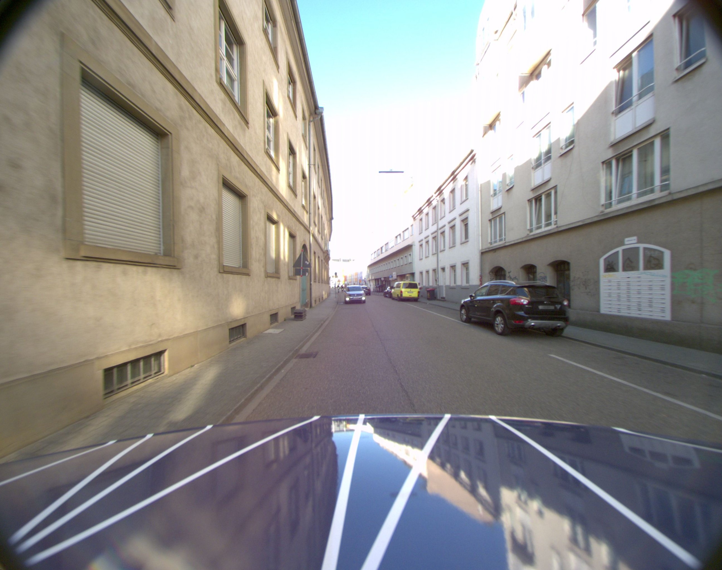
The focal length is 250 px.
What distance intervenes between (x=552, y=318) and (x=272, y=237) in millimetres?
9584

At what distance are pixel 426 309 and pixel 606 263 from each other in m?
10.1

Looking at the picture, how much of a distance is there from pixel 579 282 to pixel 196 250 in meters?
11.2

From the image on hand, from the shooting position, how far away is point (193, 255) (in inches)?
189

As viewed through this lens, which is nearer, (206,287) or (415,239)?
(206,287)

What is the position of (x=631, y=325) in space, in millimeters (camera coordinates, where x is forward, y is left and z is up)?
(6930, -7354, -1037)

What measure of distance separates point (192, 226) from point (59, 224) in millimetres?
2160

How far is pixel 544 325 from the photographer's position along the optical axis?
673 centimetres

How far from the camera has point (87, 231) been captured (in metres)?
3.12

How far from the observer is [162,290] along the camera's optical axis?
4022mm

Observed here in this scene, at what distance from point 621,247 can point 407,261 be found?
26133 millimetres

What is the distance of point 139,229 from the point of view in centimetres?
383

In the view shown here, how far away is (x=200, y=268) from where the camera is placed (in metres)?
4.99

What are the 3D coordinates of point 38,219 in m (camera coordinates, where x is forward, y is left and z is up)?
(2.49, 3.18, 0.67)

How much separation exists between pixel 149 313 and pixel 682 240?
1086cm

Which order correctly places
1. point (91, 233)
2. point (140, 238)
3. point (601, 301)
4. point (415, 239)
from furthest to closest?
point (415, 239) → point (601, 301) → point (140, 238) → point (91, 233)

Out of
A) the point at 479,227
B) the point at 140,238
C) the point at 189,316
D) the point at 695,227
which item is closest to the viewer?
the point at 140,238

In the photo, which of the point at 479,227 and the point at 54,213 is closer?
the point at 54,213

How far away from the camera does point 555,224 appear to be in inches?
380

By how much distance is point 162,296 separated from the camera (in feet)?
13.2

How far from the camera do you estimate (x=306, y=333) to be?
8796mm

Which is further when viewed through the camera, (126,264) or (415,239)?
(415,239)

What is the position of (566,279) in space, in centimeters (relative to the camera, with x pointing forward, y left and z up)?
(967, -778, 32)
